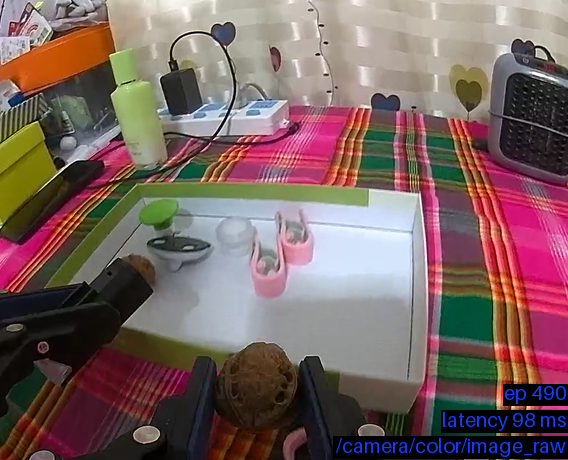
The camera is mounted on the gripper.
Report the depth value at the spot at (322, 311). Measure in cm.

20.9 centimeters

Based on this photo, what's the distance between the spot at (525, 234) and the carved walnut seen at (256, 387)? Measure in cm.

26.9 centimeters

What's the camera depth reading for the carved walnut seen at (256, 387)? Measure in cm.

9.5 centimeters

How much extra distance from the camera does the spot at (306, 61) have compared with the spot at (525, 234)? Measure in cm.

26.0 centimeters

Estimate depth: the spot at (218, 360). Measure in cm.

15.8 centimeters

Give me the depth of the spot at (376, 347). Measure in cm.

18.4 centimeters

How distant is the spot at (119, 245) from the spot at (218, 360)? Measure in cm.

17.1 centimeters

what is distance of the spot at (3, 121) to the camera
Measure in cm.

38.2 centimeters

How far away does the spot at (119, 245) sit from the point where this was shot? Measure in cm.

27.9 centimeters

